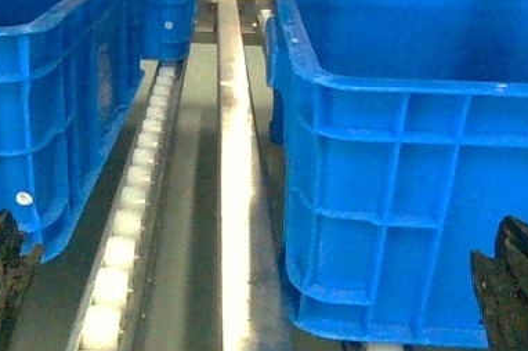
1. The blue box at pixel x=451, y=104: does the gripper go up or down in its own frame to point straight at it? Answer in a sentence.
You'd move down.
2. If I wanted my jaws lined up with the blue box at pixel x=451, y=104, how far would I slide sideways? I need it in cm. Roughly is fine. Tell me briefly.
From here, 10 cm to the right.
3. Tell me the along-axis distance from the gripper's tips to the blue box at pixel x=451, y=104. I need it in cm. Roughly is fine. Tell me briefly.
15 cm along the approach axis.
